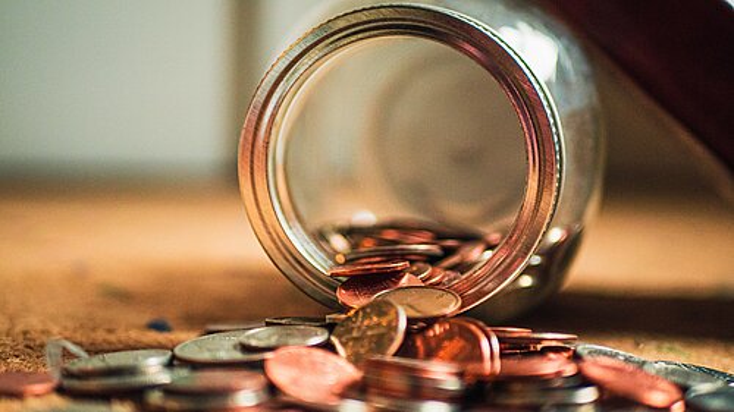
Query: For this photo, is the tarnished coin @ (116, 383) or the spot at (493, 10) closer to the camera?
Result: The tarnished coin @ (116, 383).
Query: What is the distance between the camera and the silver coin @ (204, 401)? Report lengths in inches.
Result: Approx. 9.7 inches.
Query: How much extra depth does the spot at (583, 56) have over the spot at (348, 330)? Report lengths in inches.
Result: Approx. 3.2 inches.
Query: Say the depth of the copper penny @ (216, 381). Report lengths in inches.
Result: Approx. 9.9 inches.
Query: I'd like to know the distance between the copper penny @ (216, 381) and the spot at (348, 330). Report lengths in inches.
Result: Approx. 1.5 inches.
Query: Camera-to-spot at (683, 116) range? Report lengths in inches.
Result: Approx. 13.5 inches.
